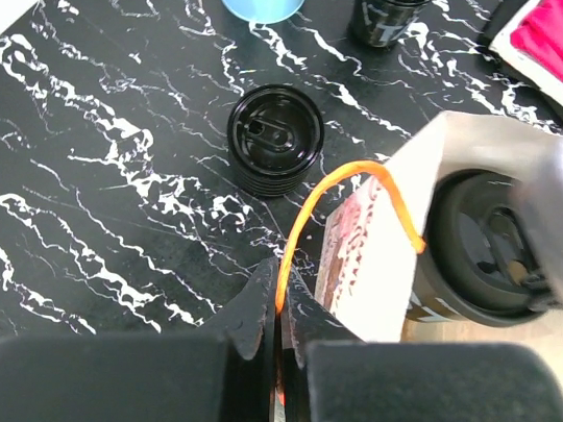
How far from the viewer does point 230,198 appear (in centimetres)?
44.2

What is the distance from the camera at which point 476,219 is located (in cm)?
20.9

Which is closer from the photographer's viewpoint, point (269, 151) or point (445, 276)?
point (445, 276)

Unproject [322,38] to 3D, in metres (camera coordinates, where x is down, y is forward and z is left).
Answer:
(-0.205, 0.484, -0.049)

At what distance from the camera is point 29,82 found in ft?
1.487

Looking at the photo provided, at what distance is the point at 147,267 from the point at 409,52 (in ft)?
1.278

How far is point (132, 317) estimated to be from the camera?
16.26 inches

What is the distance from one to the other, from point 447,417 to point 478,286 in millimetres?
183

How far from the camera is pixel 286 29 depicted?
1.586 ft

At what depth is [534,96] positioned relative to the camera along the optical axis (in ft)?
1.596

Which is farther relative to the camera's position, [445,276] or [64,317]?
[64,317]

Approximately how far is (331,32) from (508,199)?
34.4 cm

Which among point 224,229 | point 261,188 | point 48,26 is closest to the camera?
point 261,188

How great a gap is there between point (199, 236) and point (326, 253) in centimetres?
13.6

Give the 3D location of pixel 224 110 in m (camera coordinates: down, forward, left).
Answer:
(-0.112, 0.460, 0.064)

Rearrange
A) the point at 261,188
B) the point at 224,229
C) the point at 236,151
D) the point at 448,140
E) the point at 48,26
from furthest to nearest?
the point at 48,26 → the point at 224,229 → the point at 261,188 → the point at 236,151 → the point at 448,140

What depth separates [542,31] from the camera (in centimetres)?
45.4

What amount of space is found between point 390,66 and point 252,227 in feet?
0.829

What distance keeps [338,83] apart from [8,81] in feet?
1.209

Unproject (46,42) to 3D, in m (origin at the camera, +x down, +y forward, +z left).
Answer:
(-0.191, 0.463, 0.266)

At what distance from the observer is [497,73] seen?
0.489 metres

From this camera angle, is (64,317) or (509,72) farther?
(509,72)

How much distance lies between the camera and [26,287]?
1.354 feet
